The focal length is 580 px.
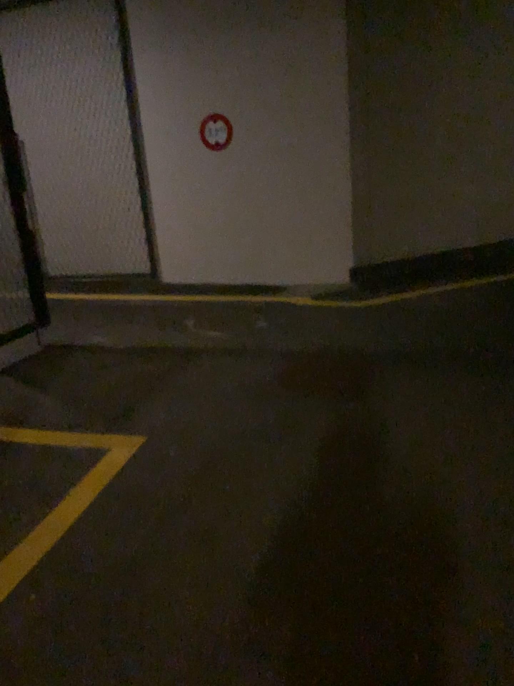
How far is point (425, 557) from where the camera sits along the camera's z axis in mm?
2193

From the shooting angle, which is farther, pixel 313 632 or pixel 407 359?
pixel 407 359

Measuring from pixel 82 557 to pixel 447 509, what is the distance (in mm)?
1537

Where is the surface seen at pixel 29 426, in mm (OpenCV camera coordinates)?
(-1402, 561, 3568)

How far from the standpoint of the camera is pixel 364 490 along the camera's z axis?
8.72 ft

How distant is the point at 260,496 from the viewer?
2672 millimetres

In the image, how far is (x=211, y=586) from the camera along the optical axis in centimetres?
212

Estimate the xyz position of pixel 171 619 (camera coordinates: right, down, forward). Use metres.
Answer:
(-0.29, 0.97, 1.98)

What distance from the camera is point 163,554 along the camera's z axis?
2.32m

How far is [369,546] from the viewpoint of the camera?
7.46 feet

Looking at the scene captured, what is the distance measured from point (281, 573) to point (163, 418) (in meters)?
1.60

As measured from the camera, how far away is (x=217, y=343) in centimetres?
497

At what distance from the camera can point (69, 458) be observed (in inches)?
124

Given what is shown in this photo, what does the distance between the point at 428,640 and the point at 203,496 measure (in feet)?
3.97

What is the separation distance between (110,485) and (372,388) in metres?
1.81

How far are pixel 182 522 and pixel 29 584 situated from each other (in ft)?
2.11

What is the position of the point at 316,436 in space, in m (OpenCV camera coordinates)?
(0.33, 0.56, 3.20)

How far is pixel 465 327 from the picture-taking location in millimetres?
4891

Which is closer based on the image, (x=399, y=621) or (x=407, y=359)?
(x=399, y=621)

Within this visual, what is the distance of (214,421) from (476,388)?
1.68m
